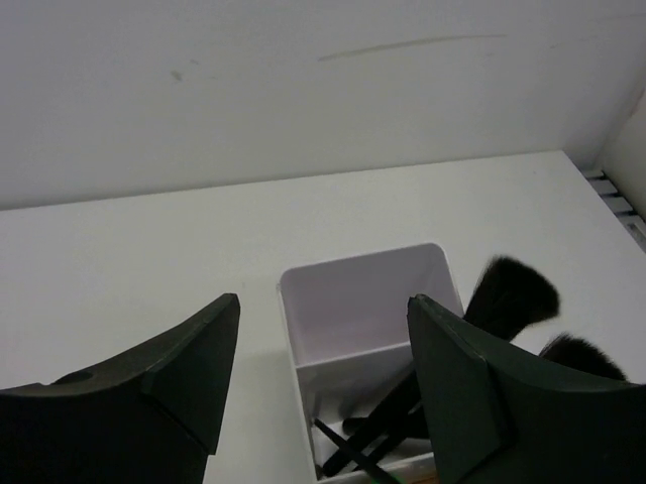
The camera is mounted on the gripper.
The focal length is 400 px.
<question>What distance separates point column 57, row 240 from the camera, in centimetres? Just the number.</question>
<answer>41.5</answer>
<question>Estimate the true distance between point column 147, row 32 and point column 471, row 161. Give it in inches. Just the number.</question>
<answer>14.3</answer>
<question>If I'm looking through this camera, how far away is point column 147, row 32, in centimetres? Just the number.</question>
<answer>33.7</answer>
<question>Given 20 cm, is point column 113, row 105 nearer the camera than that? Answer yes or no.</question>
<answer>no</answer>
